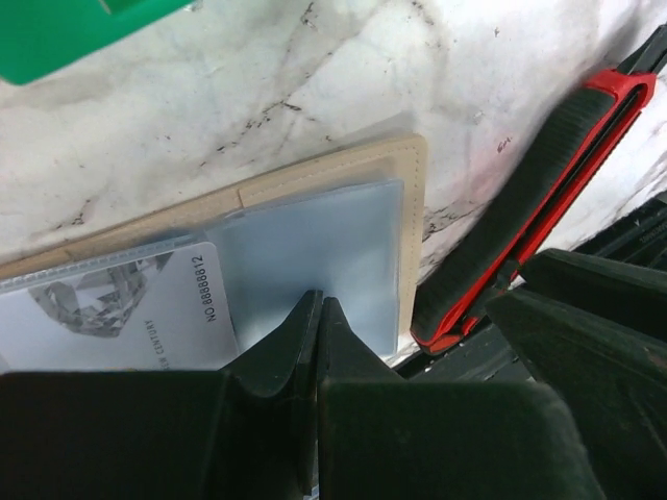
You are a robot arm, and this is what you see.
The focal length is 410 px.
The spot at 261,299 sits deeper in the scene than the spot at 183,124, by 1.6 inches.
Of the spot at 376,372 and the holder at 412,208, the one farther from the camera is the holder at 412,208.
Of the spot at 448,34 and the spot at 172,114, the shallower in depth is the spot at 172,114.
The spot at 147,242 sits 4.2 inches from the camera.
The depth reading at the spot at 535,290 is 5.1 inches.
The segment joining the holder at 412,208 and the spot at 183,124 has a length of 3.2 inches.
